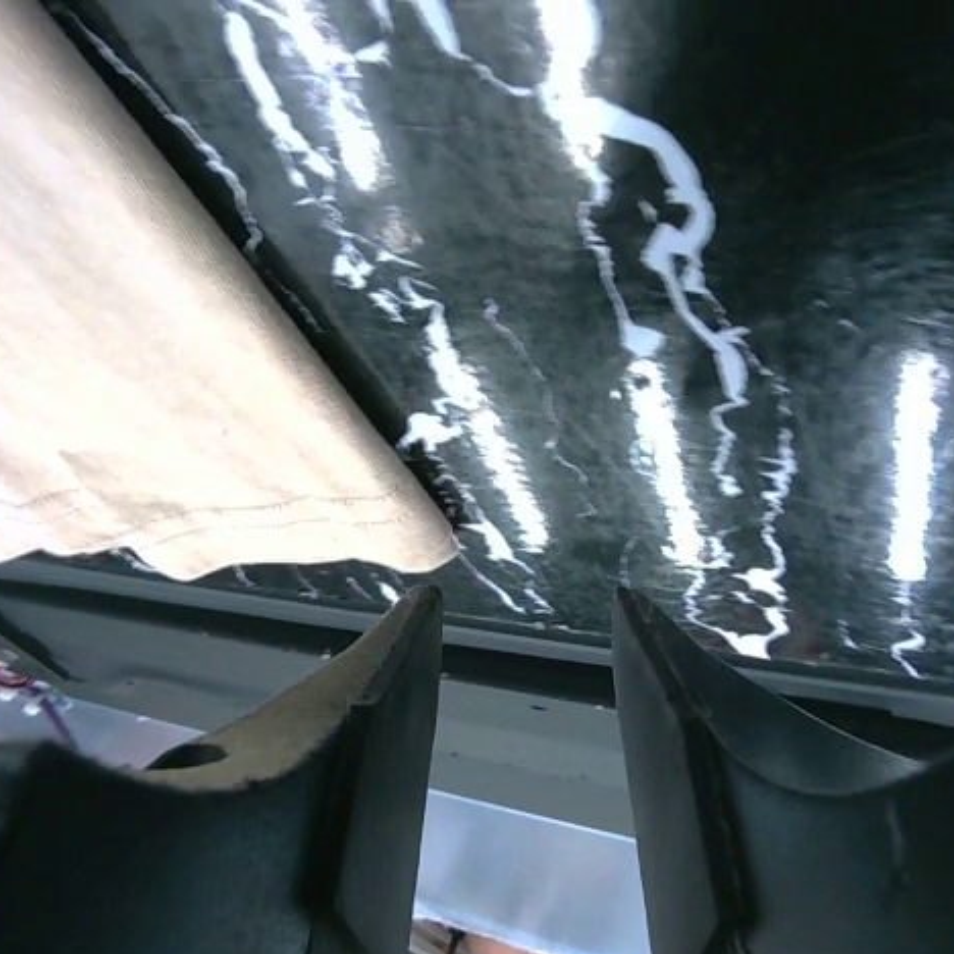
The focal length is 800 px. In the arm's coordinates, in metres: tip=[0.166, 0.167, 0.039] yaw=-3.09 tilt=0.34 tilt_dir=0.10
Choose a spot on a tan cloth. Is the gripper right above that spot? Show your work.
Tan cloth: at (92, 382)
Spot straight below the gripper: (577, 475)
Offset right in the picture ≈ -0.119 m
Offset up in the picture ≈ -0.002 m
Picture right, in the arm's axes = (cos(yaw), sin(yaw)) = (cos(-3.09), sin(-3.09)) = (-0.999, -0.052)
Picture up, in the arm's axes = (-sin(yaw), cos(yaw)) = (0.052, -0.999)
Move = offset right × picture right + offset up × picture up = -0.119 × (-0.999, -0.052) + (-0.002) × (0.052, -0.999) = (0.119, 0.008) m
New position = tip + move = (0.166, 0.167) + (0.119, 0.008) = (0.285, 0.175) m
Distance to move = √(0.119² + 0.008²) = 0.119 m
Lined up (within 0.02 m)? 0.119 ≥ 0.02, so no
